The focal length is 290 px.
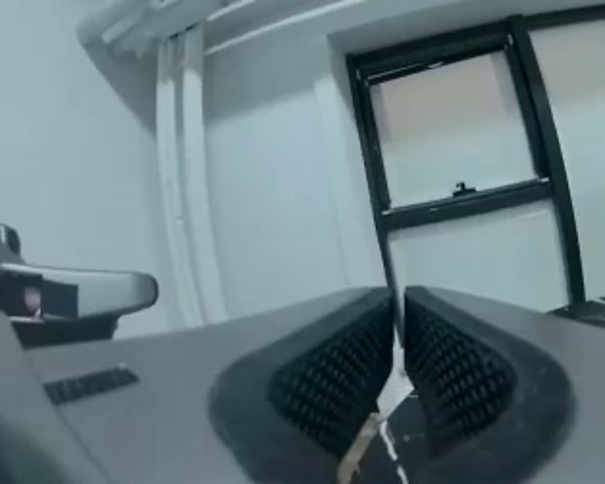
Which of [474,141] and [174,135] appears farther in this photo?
[174,135]

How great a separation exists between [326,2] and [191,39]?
0.683 metres

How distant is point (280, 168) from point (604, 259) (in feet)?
5.410

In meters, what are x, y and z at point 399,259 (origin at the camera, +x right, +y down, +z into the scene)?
(0.485, 0.105, 1.469)

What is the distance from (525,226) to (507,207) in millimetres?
139

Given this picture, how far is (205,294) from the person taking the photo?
133.2 cm

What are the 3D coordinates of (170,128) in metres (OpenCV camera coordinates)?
(-0.640, -0.483, 1.313)

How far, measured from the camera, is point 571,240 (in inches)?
39.85

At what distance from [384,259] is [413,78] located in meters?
0.963

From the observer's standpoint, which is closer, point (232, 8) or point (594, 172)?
point (594, 172)

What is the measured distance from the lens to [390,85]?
130.4 cm

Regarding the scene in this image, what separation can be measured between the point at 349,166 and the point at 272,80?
57.0 cm

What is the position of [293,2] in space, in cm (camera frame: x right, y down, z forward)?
(-12.2, -113.2, 113.4)

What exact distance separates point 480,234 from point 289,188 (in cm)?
93.9

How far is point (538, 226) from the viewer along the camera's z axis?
1.119 metres

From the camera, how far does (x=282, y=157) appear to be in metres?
1.306

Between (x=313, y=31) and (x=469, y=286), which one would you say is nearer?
(x=313, y=31)

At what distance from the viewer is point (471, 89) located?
1.122 metres

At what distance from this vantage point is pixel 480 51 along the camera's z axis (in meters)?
1.022

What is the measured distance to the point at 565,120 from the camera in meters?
0.911

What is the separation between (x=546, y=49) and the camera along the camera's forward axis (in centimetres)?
85.6
